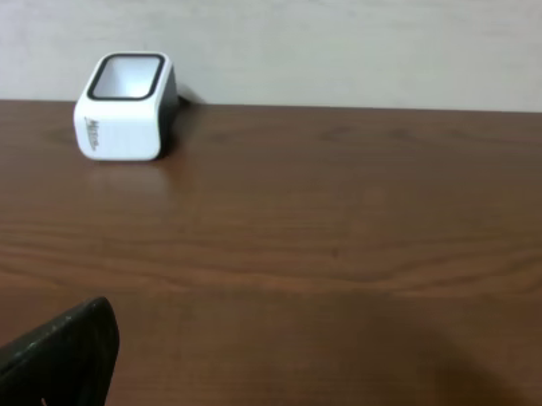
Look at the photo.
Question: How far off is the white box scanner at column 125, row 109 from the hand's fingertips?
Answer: 0.42 m

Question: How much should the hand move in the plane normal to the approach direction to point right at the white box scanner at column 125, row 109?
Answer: left 0.21 m, then down 0.05 m

